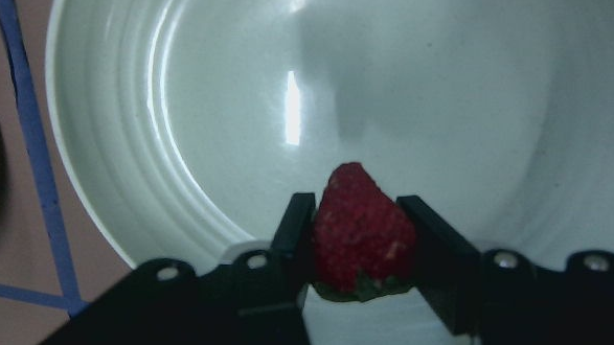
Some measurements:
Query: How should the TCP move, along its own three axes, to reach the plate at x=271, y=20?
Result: 3.0 centimeters left, then 6.5 centimeters up, then 2.0 centimeters forward
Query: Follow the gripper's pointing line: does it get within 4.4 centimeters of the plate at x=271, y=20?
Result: No
